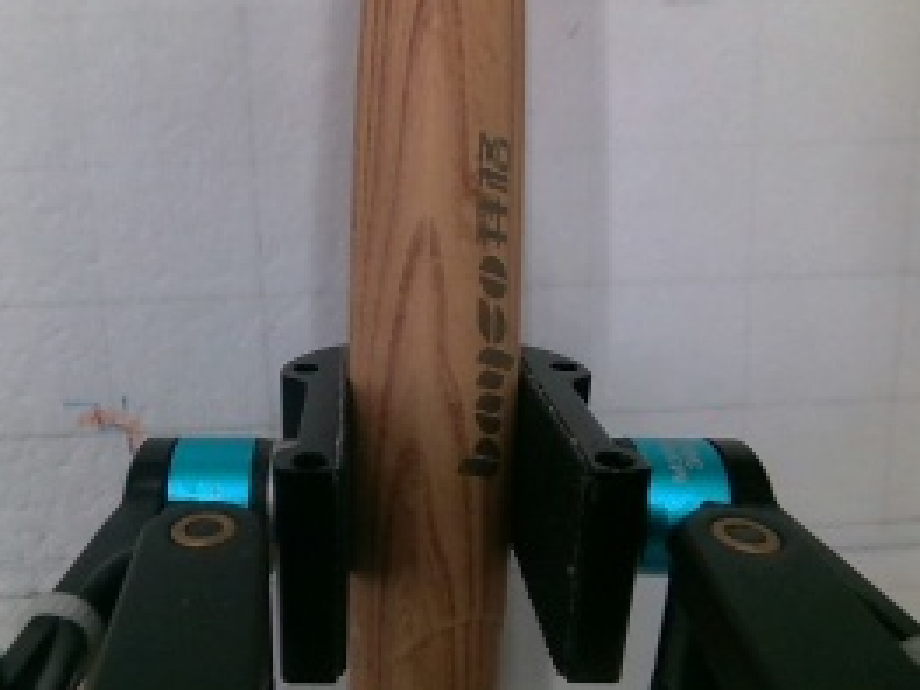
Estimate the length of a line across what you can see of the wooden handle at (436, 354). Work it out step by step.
Actual size ≈ 1.8 cm
Edge pixels: (350, 353), (515, 356)
Size in the image = sqrt((515 - 350)^2 + (356 - 353)^2) = 165 px
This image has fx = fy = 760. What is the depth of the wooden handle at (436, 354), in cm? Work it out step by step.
Depth = focal length * actual size / size in the image = 760 * 1.8 / 165 = 8.3 cm
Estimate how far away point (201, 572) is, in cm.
6.3
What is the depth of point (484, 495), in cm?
8.3
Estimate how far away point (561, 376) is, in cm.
8.6
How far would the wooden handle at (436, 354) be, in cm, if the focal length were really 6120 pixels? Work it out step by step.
Depth = focal length * actual size / size in the image = 6120 * 1.8 / 165 = 66.8 cm
